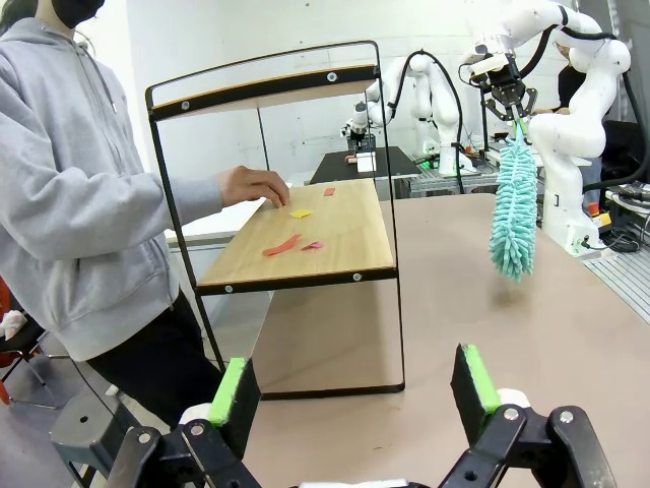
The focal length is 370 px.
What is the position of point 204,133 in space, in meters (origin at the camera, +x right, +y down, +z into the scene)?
(-0.911, -0.874, 2.581)

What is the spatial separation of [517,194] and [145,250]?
0.614 metres

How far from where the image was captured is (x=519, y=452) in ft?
0.272

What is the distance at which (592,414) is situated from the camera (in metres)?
0.295

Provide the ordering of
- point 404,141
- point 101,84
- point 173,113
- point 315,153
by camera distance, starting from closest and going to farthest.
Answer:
point 173,113
point 101,84
point 404,141
point 315,153

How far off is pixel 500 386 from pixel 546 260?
1.212 ft

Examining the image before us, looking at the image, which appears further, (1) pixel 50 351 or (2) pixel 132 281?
(1) pixel 50 351

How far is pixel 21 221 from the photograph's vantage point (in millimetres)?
326

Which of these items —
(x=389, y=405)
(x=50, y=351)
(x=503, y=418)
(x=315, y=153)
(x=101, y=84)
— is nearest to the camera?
(x=503, y=418)

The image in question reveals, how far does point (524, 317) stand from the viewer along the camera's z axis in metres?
0.485

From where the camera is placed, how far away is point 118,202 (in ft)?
1.288

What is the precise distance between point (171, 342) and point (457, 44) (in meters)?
3.695

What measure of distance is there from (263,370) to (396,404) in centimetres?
18.3

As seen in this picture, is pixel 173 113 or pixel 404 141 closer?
pixel 173 113

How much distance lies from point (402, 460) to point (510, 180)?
0.456 metres

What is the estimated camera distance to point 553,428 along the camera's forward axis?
0.079 meters

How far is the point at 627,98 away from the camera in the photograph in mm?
2374

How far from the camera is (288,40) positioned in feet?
10.262

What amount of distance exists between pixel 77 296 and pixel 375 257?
418 millimetres

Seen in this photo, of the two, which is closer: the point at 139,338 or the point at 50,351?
the point at 139,338

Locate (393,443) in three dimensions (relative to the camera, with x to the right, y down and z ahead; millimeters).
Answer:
(68, 195, 331)

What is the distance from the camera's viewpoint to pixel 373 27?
3.083 meters

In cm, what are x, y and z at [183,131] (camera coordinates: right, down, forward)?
(-93.7, -77.7, 221.8)
